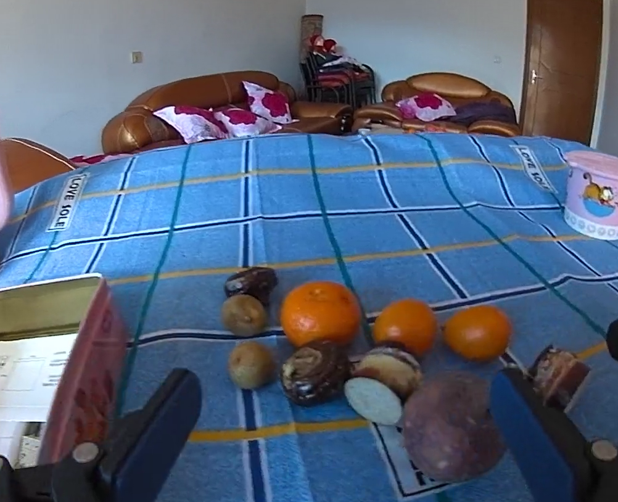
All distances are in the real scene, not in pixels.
Length of the straight line joining pixel (282, 392) and pixel (312, 12)? No need to be exact. -> Around 4.9m.
I need the actual distance from pixel (444, 58) to pixel (228, 329), not the on-screen one. No need to be exact. -> About 4.3m, straight-line.
Give the depth of pixel (445, 18) relative to the camera. No need to be exact. -> Estimated at 3.4m.
